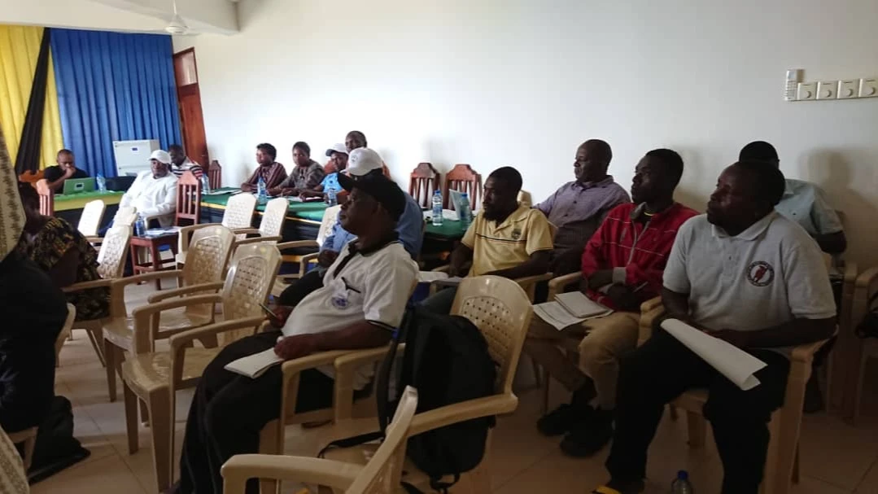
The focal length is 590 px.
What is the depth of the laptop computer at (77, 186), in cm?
580.9
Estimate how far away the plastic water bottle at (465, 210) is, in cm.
362.7
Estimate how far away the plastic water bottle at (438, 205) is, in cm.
384.0
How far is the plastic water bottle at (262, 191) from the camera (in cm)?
521.3
